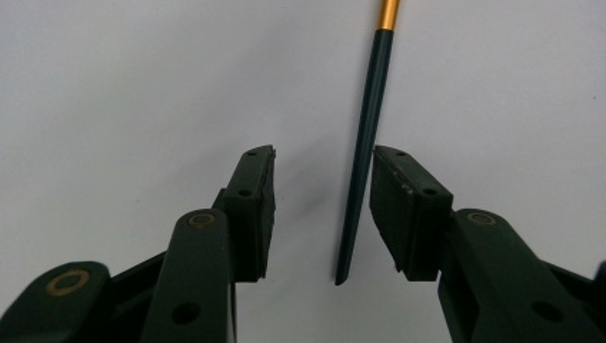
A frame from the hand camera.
Query: depth of the handle @ column 363, row 165
(Unit: cm)
Result: 13.2
Query: What's the camera depth reading for the spot at pixel column 363, row 25 (cm)?
Result: 12.9
Query: What distance separates the spot at pixel column 217, row 55 from the camera (cm)?
Result: 13.2
Query: Find the depth of the spot at pixel column 136, row 122. (Unit: cm)
Result: 13.6
